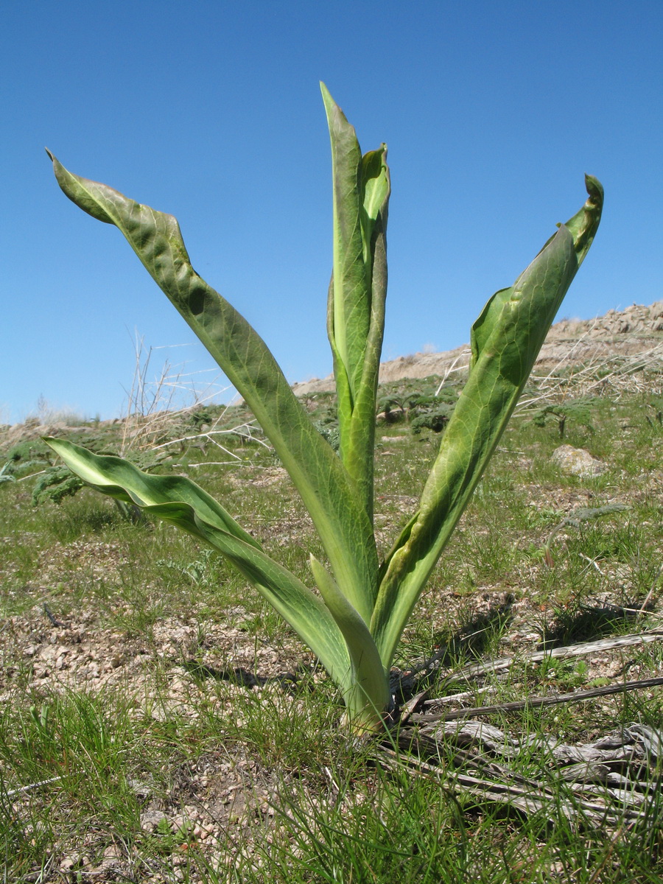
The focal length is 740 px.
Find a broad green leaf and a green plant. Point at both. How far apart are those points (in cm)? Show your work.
Broad green leaf: pixel (480, 415), depth ≈ 49.5 cm
Green plant: pixel (309, 460), depth ≈ 49.9 cm
Difference in the image plane ≈ 11.8 cm
Depth difference = 49.9 - 49.5 = 0.4 cm
Total distance = √(difference in the image plane² + depth difference²) = √(11.8² + 0.4²) = 11.8 cm
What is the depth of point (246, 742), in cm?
53.5
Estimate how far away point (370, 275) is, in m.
0.540
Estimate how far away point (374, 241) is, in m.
0.548
